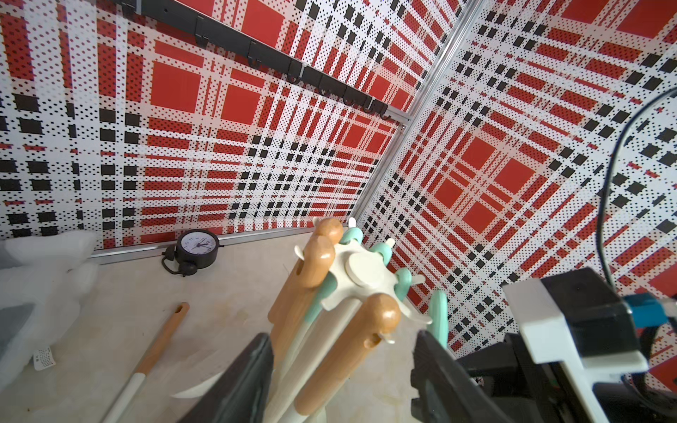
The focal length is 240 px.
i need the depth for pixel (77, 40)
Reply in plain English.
Somewhere near 12.5 in.
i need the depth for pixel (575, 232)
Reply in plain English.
Somewhere near 22.9 in.
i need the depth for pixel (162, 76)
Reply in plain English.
Somewhere near 15.5 in.
